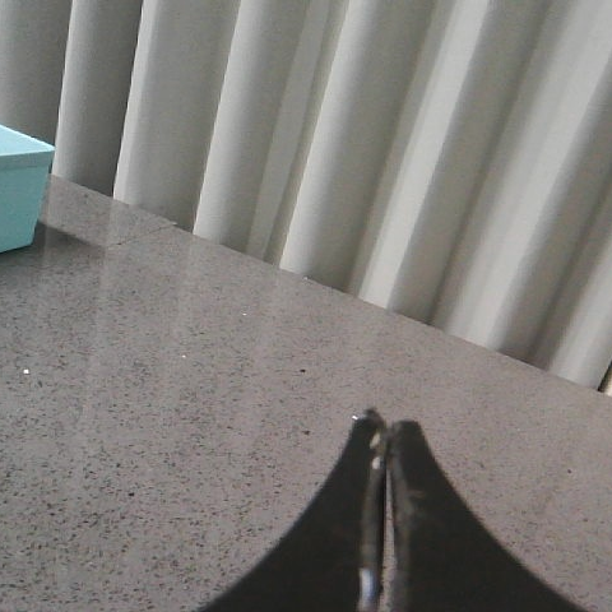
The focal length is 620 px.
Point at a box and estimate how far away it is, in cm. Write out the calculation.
Location: (14, 160)
Edge pixels: (15, 131), (15, 247)
Apparent span = 247 - 131 = 116 px
Physical span ≈ 11.3 cm
Depth = focal length × physical span / apparent span = 620 × 11.3 / 116 = 60.4 cm
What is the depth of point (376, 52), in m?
0.693
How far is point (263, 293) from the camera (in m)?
0.698
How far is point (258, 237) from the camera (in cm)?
81.1
